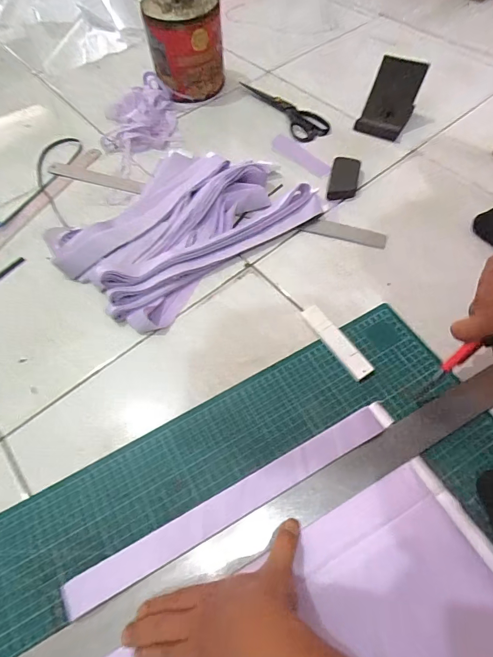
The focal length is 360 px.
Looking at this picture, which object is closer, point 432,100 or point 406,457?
point 406,457

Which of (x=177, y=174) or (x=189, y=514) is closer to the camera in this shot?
(x=189, y=514)

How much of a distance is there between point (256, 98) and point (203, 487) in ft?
2.49

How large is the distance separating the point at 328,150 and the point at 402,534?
62.4cm

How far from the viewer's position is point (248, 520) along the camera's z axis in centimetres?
37.2

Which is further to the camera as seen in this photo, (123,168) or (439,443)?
(123,168)

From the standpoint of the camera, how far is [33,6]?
0.98 m

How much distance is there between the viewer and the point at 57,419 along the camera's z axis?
440mm

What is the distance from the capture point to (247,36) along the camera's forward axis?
0.89 meters

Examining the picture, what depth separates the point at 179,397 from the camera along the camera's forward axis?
447mm

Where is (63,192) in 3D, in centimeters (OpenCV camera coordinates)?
(-32.2, -24.0, 62.7)

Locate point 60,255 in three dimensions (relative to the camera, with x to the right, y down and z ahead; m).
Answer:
(-0.276, -0.109, 0.531)

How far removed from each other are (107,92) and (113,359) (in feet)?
2.09

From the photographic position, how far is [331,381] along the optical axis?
448mm

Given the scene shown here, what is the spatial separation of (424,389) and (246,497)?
0.25m

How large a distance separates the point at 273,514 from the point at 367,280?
34.1 centimetres

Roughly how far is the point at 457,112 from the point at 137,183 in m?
0.79

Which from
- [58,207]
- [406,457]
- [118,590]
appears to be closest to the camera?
[118,590]

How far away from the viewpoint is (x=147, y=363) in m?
0.47

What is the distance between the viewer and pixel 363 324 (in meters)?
0.48

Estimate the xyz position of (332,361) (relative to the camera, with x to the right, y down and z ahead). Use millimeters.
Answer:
(111, 43, 460)

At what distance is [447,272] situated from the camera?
1.701ft

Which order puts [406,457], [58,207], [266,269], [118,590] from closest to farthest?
1. [118,590]
2. [406,457]
3. [266,269]
4. [58,207]
